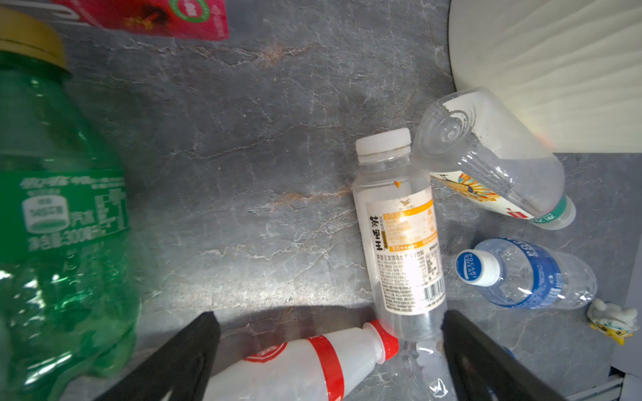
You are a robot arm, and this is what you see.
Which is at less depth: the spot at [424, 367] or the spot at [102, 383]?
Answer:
The spot at [102, 383]
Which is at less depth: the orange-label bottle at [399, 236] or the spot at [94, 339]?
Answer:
The spot at [94, 339]
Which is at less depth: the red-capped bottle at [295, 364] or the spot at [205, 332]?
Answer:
The spot at [205, 332]
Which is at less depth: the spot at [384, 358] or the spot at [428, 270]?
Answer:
The spot at [428, 270]
